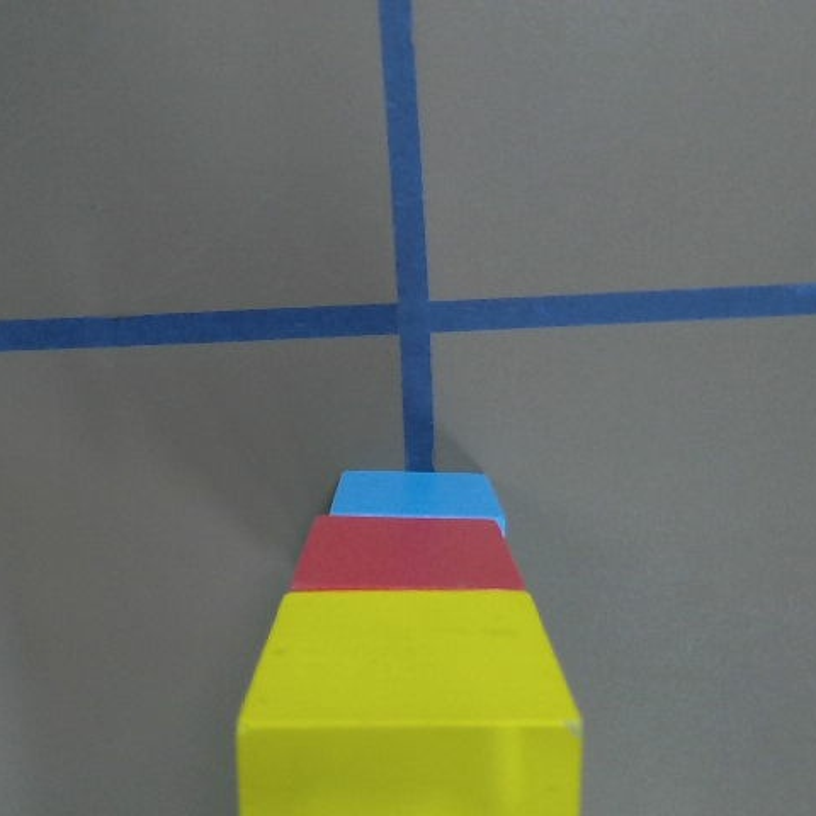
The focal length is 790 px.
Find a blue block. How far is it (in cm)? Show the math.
Pixel: (400, 493)
Endpoints: (339, 487), (498, 503)
Apparent span = √((498 - 339)² + (503 - 487)²) = 160 px
Physical span ≈ 4.9 cm
Depth = focal length · physical span / apparent span = 790 · 4.9 / 160 = 24.2 cm
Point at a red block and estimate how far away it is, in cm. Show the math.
Pixel: (352, 551)
Endpoints: (303, 553), (508, 551)
Apparent span = √((508 - 303)² + (553 - 551)²) = 205 px
Physical span ≈ 4.7 cm
Depth = focal length · physical span / apparent span = 790 · 4.7 / 205 = 18.1 cm
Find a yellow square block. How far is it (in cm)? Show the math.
Pixel: (396, 704)
Endpoints: (245, 702), (573, 702)
Apparent span = 573 - 245 = 328 px
Physical span ≈ 5.4 cm
Depth = focal length · physical span / apparent span = 790 · 5.4 / 328 = 13.0 cm
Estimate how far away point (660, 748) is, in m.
0.278
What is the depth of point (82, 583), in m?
0.266
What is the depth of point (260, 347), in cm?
25.4
